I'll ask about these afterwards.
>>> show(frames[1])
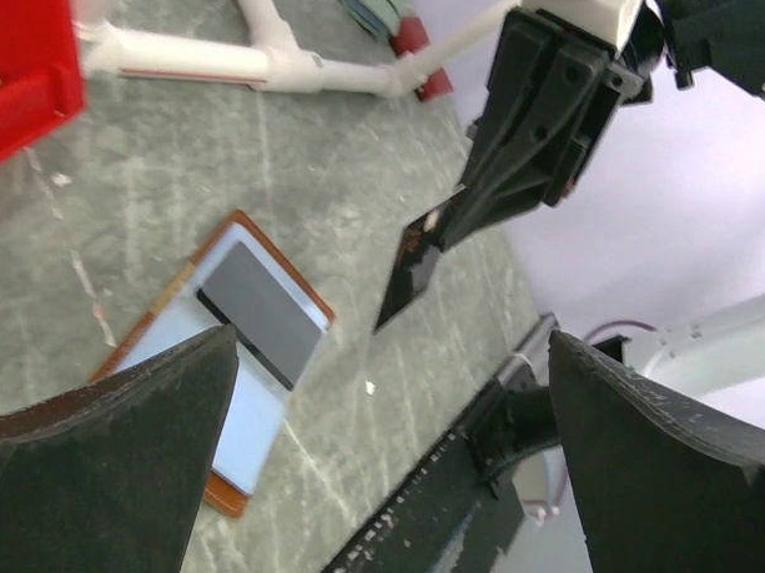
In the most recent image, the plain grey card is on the left.
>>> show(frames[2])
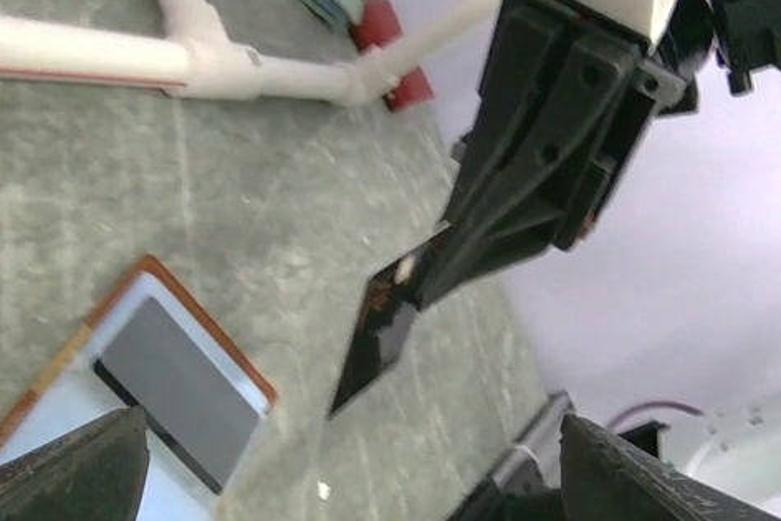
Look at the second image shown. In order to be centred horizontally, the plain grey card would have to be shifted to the right.
